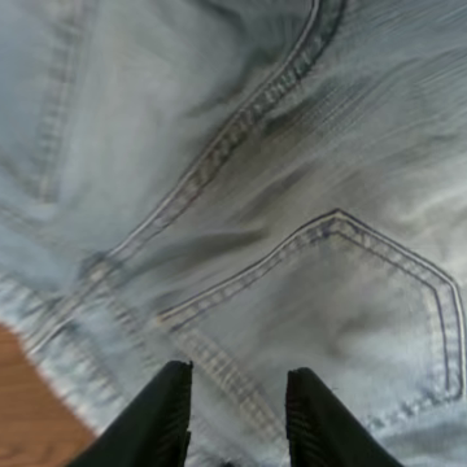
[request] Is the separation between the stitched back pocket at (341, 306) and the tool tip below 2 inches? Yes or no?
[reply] no
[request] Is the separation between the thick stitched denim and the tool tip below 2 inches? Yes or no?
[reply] no
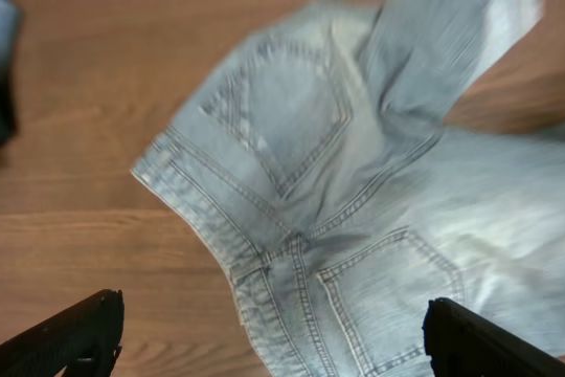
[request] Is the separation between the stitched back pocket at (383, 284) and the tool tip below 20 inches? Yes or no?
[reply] yes
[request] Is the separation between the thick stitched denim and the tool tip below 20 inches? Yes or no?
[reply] yes
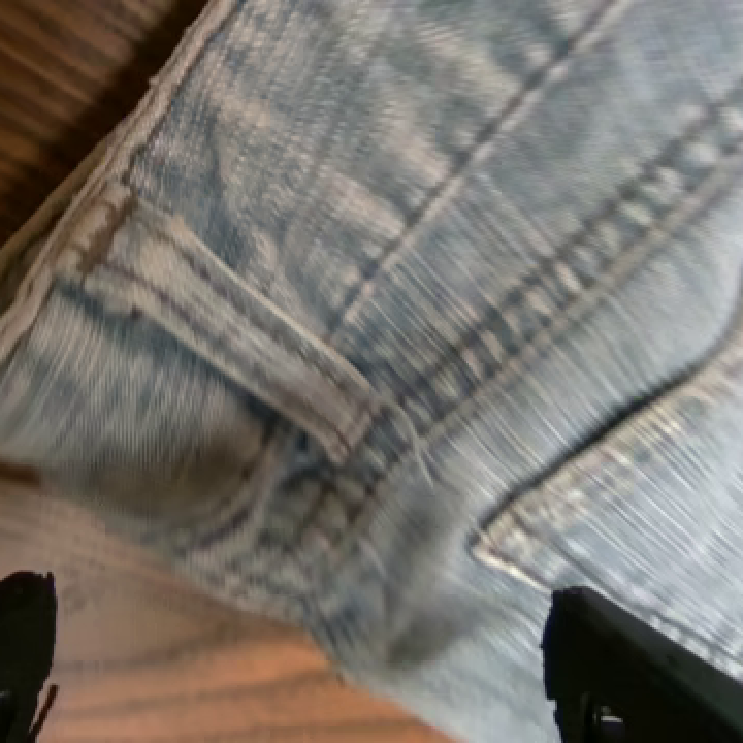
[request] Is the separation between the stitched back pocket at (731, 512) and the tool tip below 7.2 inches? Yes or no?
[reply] yes
